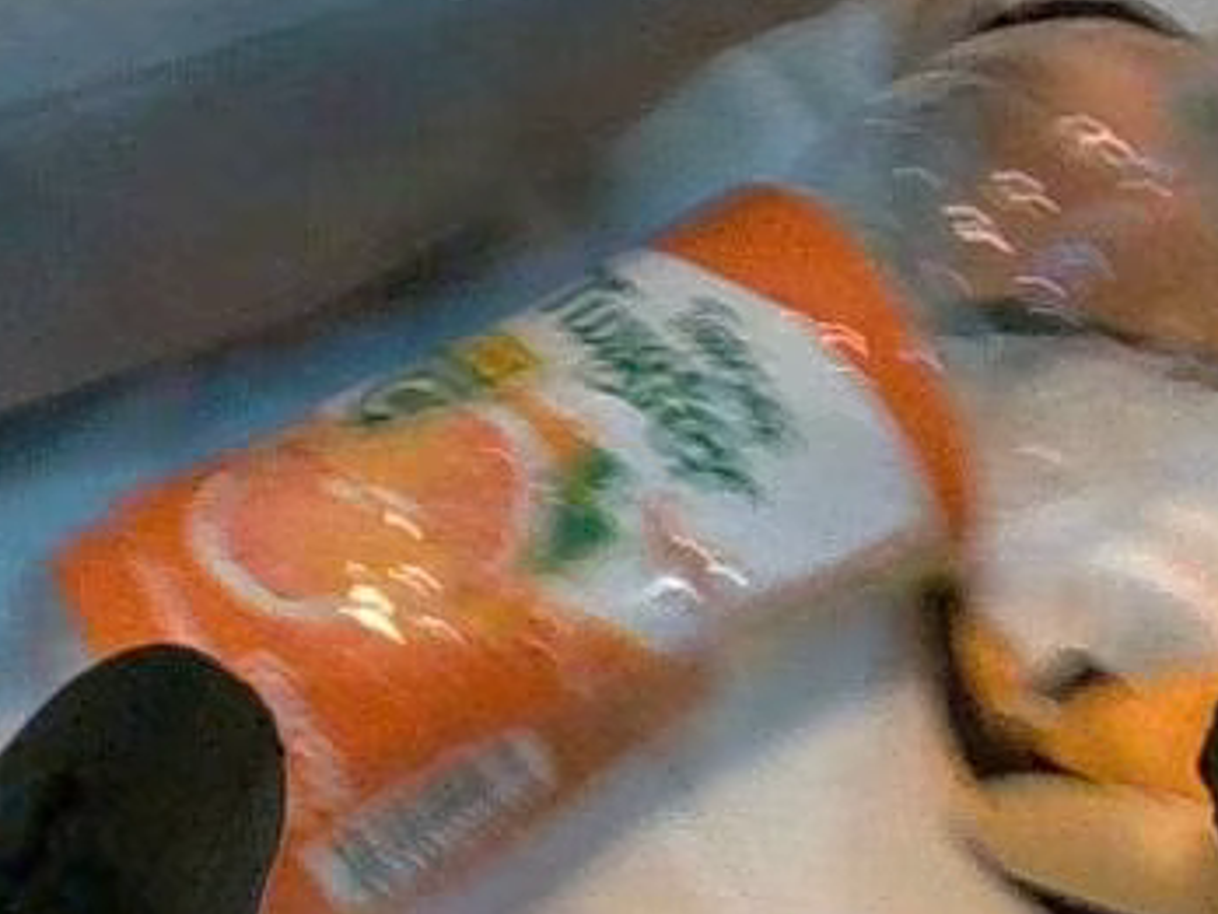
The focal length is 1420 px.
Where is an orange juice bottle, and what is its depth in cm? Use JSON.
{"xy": [488, 565], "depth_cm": 13.7}
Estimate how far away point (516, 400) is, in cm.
14.6
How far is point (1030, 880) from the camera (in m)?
0.15
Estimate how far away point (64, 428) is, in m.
0.20
